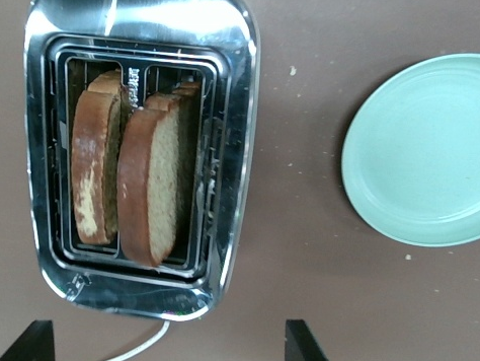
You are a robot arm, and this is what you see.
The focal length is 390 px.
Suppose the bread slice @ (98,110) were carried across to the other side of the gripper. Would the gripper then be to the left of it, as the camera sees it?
yes
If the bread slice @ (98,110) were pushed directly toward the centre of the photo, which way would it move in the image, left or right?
right
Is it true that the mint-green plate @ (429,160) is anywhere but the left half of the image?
yes
